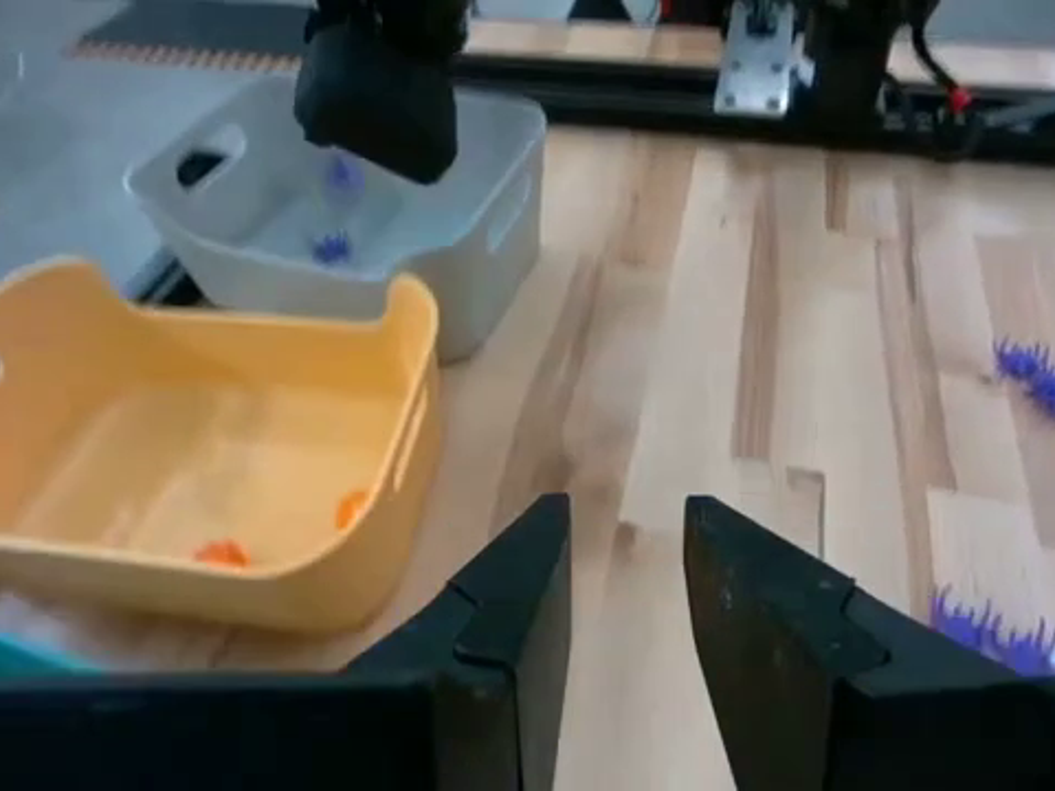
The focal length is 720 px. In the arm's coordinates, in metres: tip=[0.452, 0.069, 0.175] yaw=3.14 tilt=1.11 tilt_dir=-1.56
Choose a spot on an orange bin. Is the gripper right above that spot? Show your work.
Orange bin: pixel (121, 418)
Going straight down, the gripper lands: below the image
Gap right in the image ≈ -0.237 m
Gap up in the image ≈ 0.176 m
Image right, in the arm's axes = (cos(yaw), sin(yaw)) = (cos(3.14), sin(3.14)) = (-1.000, 0.002)
Image up, in the arm's axes = (-sin(yaw), cos(yaw)) = (-0.002, -1.000)
Move = gap right × image right + gap up × image up = -0.237 × (-1.000, 0.002) + 0.176 × (-0.002, -1.000) = (0.237, -0.176) m
New position = tip + move = (0.452, 0.069) + (0.237, -0.176) = (0.689, -0.107) m
Length of the move = √(0.237² + (-0.176)²) = 0.295 m
Lined up (within 0.02 m)? 0.295 ≥ 0.02, so no
